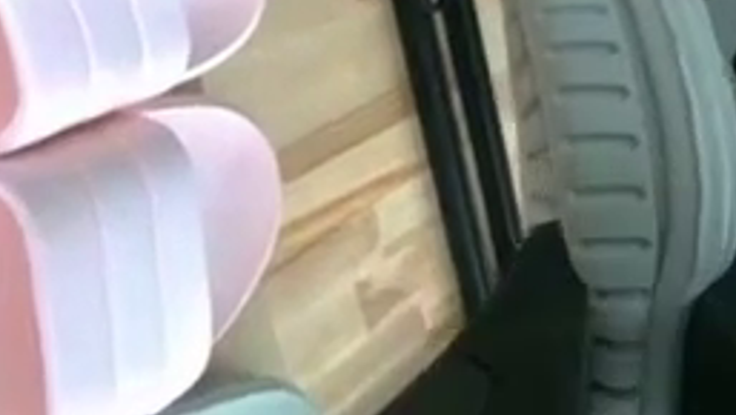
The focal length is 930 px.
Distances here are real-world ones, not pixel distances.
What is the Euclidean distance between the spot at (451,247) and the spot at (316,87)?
roughly 18.6 cm
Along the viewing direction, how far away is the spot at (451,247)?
roughly 74.1 cm
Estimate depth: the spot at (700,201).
roughly 8.5 cm
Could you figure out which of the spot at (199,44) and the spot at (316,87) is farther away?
the spot at (316,87)
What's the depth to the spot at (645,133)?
roughly 8.8 cm
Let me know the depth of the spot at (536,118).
roughly 9.6 cm
